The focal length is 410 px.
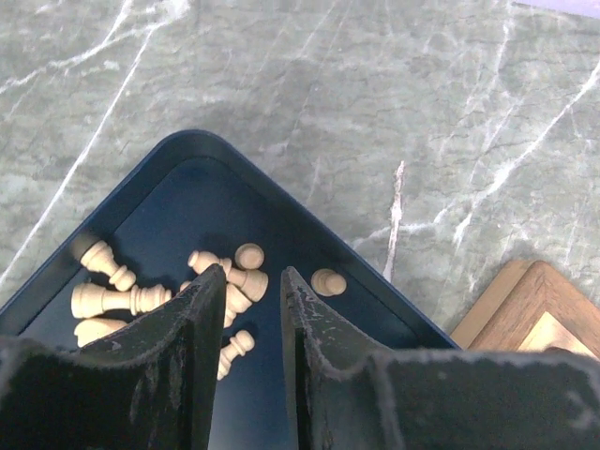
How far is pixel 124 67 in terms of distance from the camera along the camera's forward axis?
0.225 m

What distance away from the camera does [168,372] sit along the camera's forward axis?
6.6 centimetres

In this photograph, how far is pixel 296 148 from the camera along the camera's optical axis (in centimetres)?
23.9

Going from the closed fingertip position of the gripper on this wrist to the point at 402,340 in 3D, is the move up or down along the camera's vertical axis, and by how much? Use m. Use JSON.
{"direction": "down", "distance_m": 0.048}

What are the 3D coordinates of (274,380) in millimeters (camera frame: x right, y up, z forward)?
(-15, -86, 223)

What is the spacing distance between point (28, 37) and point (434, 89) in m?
0.242

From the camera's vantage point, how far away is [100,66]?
22.3 centimetres

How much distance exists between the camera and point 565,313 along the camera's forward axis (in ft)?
0.764

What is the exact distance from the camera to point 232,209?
227 mm

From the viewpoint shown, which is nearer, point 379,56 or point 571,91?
point 379,56

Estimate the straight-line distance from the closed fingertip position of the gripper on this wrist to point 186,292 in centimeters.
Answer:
3.7

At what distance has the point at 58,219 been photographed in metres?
0.212

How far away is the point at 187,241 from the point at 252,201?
0.043 metres

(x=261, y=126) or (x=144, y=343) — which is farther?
(x=261, y=126)

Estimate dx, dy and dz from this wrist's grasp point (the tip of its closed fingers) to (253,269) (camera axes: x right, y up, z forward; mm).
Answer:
(-7, -5, 68)

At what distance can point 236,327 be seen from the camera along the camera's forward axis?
0.222m

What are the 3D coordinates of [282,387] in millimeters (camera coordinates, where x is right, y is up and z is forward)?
(-10, -90, 224)

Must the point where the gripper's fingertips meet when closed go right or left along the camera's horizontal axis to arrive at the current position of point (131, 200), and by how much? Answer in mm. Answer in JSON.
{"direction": "left", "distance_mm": 66}

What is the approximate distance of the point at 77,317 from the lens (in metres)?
0.197

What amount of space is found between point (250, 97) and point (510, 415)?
228 millimetres

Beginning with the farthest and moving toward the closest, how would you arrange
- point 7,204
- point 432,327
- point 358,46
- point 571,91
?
point 571,91 → point 358,46 → point 7,204 → point 432,327

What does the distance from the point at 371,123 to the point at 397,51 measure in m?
0.050

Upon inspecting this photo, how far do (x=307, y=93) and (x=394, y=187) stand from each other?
0.076m

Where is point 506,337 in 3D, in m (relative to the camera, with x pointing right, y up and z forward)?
(0.111, -0.061, 0.225)

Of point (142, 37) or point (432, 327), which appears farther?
point (142, 37)

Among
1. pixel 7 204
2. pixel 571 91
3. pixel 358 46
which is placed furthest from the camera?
pixel 571 91

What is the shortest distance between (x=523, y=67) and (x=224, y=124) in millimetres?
195
